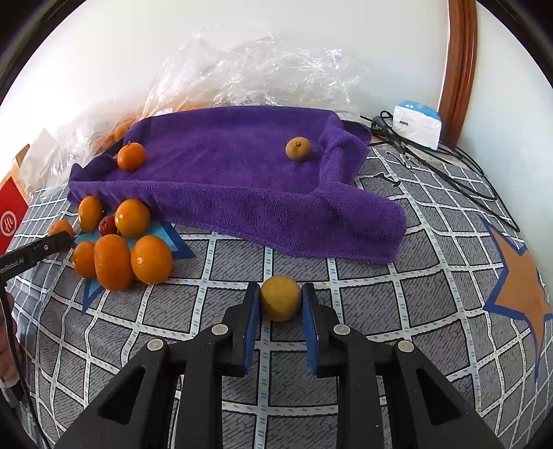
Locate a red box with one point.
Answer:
[10,214]

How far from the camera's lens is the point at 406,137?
0.964ft

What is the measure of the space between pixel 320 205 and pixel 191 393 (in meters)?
0.115

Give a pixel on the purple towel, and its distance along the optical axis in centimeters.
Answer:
(242,180), 19.7 centimeters

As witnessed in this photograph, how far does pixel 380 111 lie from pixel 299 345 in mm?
500

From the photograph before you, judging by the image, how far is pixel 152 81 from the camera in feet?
0.990

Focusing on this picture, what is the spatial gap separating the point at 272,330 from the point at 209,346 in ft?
0.173

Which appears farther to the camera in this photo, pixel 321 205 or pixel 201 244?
pixel 201 244

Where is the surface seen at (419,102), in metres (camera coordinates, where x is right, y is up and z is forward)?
(0.334, 0.321, 0.357)

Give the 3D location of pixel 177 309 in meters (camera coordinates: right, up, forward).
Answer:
(-0.066, -0.047, 0.118)

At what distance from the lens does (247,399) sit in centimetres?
8.5

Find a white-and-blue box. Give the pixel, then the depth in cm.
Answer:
[416,124], 26.7 cm

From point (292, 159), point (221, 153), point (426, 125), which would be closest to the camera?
point (292, 159)

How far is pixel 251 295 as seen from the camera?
0.102m

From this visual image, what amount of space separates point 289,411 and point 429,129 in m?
0.400

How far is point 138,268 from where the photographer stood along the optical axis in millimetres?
115

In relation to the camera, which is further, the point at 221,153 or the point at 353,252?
the point at 221,153

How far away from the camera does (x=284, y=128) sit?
0.271 meters

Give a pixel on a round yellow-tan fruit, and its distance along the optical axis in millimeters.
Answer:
(281, 302), 104 millimeters

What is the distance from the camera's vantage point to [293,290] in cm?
10.8

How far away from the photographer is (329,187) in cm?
13.2
